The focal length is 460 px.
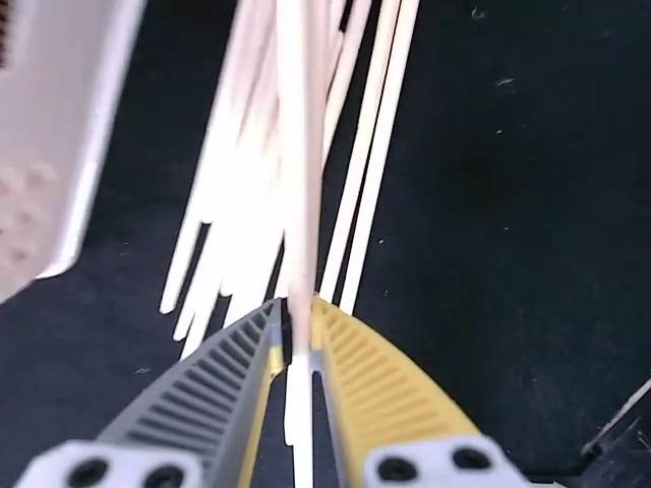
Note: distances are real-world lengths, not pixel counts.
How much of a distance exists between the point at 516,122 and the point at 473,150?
0.71 inches

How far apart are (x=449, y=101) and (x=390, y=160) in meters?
0.031

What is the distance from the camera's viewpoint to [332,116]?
179 millimetres

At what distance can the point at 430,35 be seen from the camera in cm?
16.8

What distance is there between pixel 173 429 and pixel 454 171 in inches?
5.65

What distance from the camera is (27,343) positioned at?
228 mm

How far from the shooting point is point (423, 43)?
169mm

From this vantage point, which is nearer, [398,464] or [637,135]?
[398,464]

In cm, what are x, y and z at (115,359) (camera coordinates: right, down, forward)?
(-9.7, 5.9, 22.7)

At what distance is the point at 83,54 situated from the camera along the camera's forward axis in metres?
0.152

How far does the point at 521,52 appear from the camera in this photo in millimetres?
167

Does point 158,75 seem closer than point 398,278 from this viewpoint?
Yes

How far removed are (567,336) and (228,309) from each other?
0.151 metres

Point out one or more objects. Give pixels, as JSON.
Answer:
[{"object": "single chopstick", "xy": [299, 154]}]

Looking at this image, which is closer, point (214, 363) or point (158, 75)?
point (214, 363)

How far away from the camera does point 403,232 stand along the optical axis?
0.637ft

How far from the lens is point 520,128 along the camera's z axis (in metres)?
0.177

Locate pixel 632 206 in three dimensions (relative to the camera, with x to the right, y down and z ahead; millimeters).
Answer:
(126, -12, 184)
